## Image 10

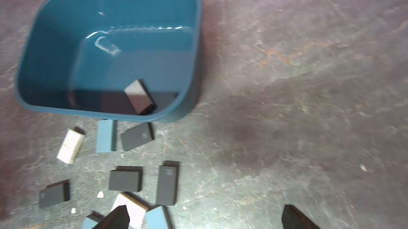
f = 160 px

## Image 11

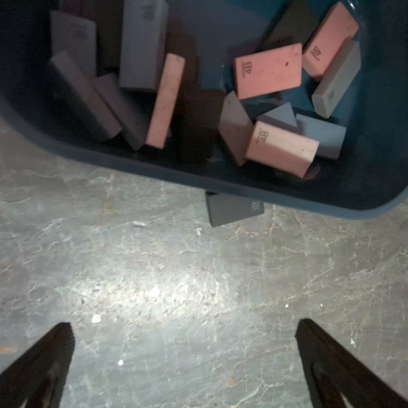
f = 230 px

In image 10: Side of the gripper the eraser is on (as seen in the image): left
